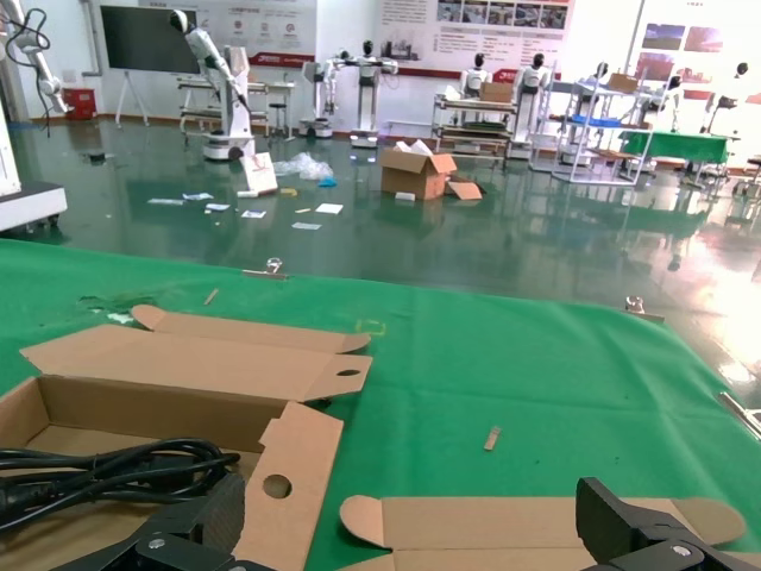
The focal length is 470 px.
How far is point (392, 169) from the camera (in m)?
4.253
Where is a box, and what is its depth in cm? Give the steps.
Location: (413, 173)
Edge pixels: (382, 172), (445, 177)
Span in the image = √((445 − 382)² + (177 − 172)²) = 63 px
Physical span ≈ 58.5 cm
Distance = focal length × physical span / span in the image = 470 × 58.5 / 63 = 436.4 cm
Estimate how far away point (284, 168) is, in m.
4.868
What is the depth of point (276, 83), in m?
6.069
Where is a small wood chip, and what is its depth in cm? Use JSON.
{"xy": [495, 433], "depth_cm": 45.7}
